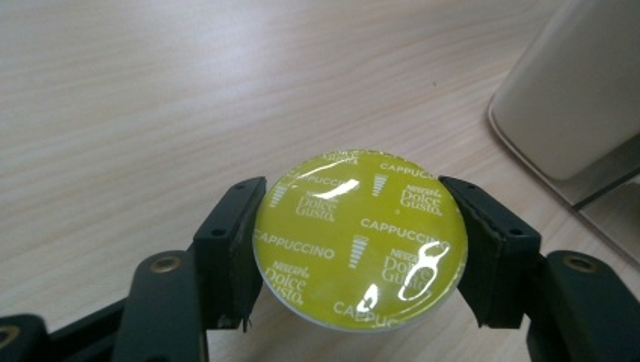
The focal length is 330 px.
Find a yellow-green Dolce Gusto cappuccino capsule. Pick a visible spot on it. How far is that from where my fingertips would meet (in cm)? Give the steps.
Where the fingertips would meet: pixel (348, 202), depth ≈ 11.4 cm
Yellow-green Dolce Gusto cappuccino capsule: pixel (361, 234), depth ≈ 8.0 cm
Ahead = object depth - fingertip depth = 8.0 - 11.4 = -3.4 cm
Right of the fingertips ≈ 0.0 cm
Down from the fingertips ≈ 0.5 cm
Straight-line distance = √(ahead² + right² + down²) = √((-3.4)² + 0.0² + 0.5²) = 3.4 cm
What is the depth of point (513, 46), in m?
0.263
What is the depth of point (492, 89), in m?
0.226
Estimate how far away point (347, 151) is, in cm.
9.5
